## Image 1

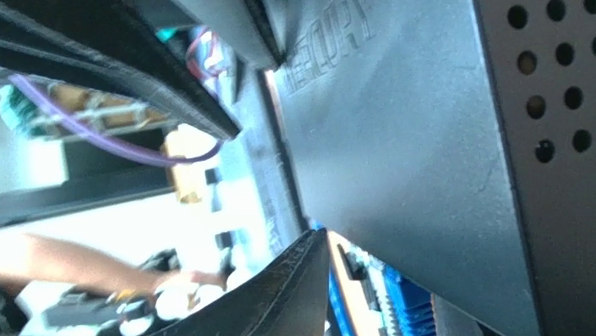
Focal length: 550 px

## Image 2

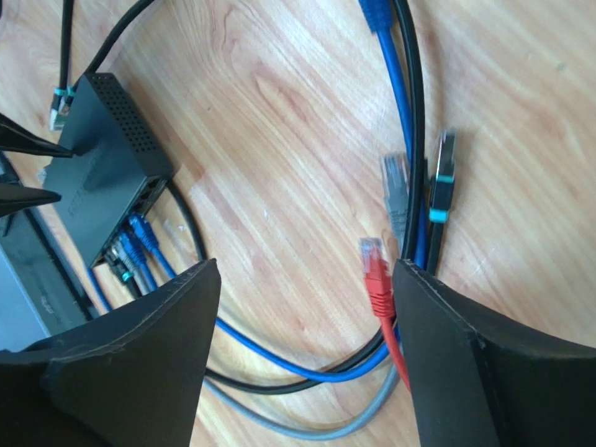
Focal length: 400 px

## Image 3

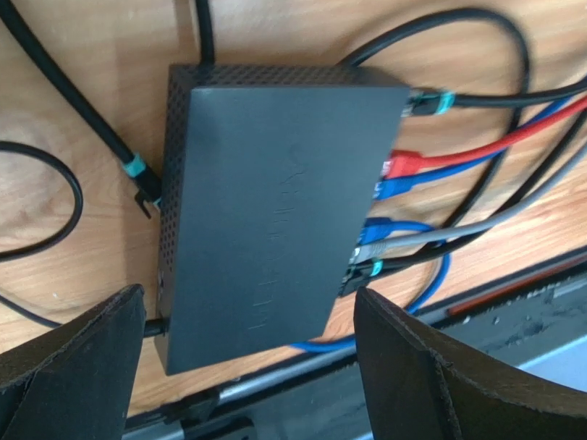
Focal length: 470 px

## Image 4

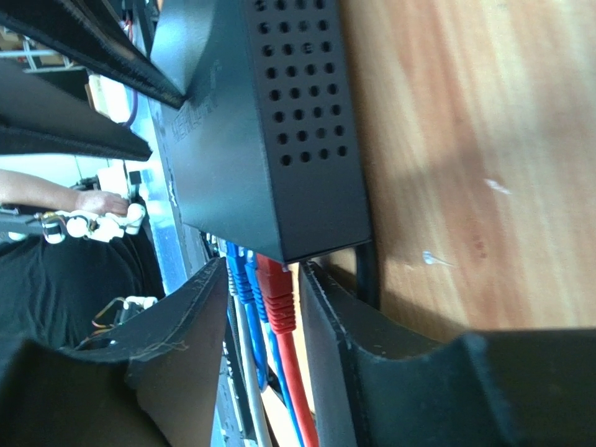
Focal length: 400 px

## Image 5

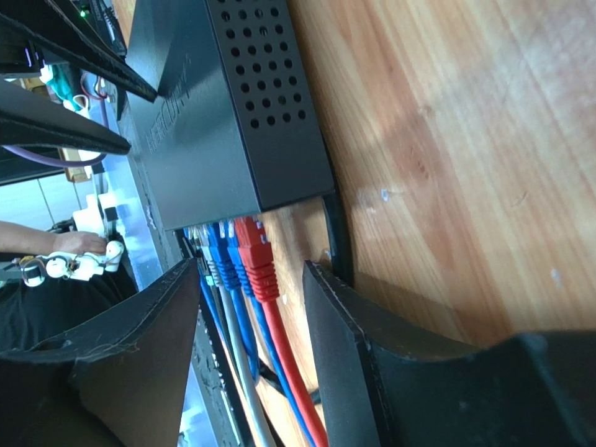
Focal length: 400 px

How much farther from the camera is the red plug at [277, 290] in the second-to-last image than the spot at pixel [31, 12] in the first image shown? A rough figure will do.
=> 3 cm
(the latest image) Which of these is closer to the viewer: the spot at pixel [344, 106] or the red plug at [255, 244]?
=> the spot at pixel [344, 106]
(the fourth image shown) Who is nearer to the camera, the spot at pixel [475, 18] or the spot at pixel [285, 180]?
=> the spot at pixel [475, 18]
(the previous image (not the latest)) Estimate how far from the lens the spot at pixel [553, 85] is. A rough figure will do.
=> ~6 cm
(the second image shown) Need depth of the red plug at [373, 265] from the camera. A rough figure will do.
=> ~22 cm
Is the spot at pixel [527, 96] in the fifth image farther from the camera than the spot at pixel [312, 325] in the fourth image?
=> no
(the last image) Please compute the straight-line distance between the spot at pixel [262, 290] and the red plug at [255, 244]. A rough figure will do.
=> ~2 cm
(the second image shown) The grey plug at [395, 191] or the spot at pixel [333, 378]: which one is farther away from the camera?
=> the spot at pixel [333, 378]
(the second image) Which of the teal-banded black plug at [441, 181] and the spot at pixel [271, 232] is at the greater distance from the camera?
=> the spot at pixel [271, 232]
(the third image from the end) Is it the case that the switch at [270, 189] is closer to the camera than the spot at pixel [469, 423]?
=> no
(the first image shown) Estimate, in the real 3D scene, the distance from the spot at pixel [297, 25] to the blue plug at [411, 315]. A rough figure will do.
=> ~8 cm
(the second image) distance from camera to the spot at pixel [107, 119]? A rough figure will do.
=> ~30 cm
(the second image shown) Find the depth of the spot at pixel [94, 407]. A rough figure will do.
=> ~6 cm
